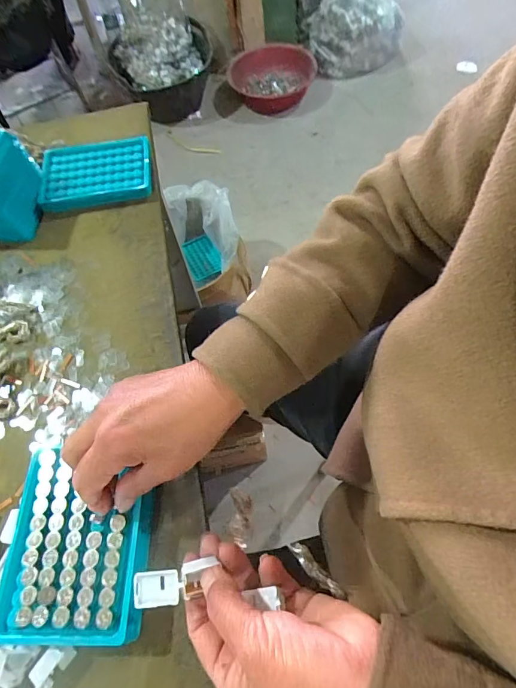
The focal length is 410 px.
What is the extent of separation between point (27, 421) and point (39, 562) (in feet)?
0.426

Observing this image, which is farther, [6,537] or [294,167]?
[294,167]

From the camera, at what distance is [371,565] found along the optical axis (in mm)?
363

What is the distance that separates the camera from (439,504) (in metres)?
0.195

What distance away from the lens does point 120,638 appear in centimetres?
26.3

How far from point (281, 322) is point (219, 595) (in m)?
0.169

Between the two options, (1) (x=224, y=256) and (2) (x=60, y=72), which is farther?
(2) (x=60, y=72)

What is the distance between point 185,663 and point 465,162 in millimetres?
366

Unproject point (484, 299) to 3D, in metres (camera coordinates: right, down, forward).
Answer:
(0.099, -0.019, 0.177)

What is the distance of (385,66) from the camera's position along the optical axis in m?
1.797

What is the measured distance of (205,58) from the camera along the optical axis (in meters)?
1.697

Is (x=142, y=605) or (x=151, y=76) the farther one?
(x=151, y=76)

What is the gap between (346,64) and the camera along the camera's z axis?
1.751 meters

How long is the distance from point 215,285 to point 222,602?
2.539ft

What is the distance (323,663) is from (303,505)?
0.832 meters

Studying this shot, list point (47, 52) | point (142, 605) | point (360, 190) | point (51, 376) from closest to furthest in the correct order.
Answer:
point (142, 605) → point (360, 190) → point (51, 376) → point (47, 52)

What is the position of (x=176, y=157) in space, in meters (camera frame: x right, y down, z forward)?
(-0.316, -0.720, 1.570)

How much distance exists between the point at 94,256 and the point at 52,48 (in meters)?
1.532

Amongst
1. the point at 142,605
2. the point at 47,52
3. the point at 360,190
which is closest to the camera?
the point at 142,605

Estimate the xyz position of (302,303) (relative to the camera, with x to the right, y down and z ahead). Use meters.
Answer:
(0.030, -0.027, 0.274)

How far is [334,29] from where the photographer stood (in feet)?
5.479

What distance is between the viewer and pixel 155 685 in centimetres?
27.4

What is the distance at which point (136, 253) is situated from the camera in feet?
1.490
